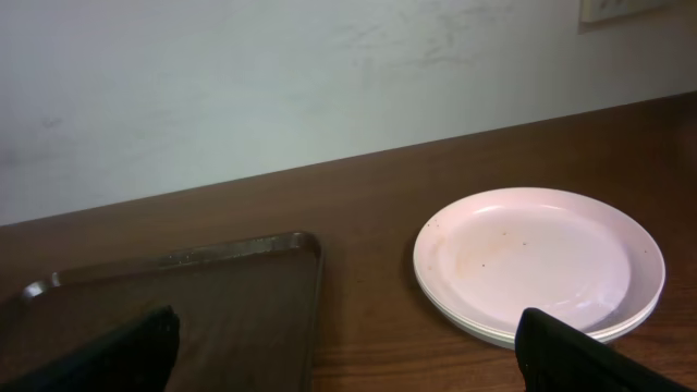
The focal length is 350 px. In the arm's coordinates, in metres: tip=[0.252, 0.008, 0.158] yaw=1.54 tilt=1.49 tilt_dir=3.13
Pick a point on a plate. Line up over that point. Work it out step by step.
Plate: pixel (521, 248)
Spot straight below the gripper: below the image
Gap right in the image ≈ 0.131 m
Gap up in the image ≈ 0.198 m
Image right, in the arm's axes = (cos(yaw), sin(yaw)) = (cos(1.54), sin(1.54)) = (0.031, 1.000)
Image up, in the arm's axes = (-sin(yaw), cos(yaw)) = (-1.000, 0.031)
Move = gap right × image right + gap up × image up = 0.131 × (0.031, 1.000) + 0.198 × (-1.000, 0.031) = (-0.194, 0.137) m
Target = tip + move = (0.252, 0.008) + (-0.194, 0.137) = (0.058, 0.145) m
Length of the move = √((-0.194)² + 0.137²) = 0.237 m
Lined up before moving (within 0.02 m)? 0.237 ≥ 0.02, so no
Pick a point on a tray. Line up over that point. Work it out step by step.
Tray: pixel (237, 288)
Spot straight below the gripper: below the image
Gap right in the image ≈ -0.160 m
Gap up in the image ≈ 0.217 m
Image right, in the arm's axes = (cos(yaw), sin(yaw)) = (cos(1.54), sin(1.54)) = (0.031, 1.000)
Image up, in the arm's axes = (-sin(yaw), cos(yaw)) = (-1.000, 0.031)
Move = gap right × image right + gap up × image up = -0.160 × (0.031, 1.000) + 0.217 × (-1.000, 0.031) = (-0.222, -0.153) m
Target = tip + move = (0.252, 0.008) + (-0.222, -0.153) = (0.030, -0.145) m
Length of the move = √((-0.222)² + (-0.153)²) = 0.270 m
Lined up before moving (within 0.02 m)? 0.270 ≥ 0.02, so no
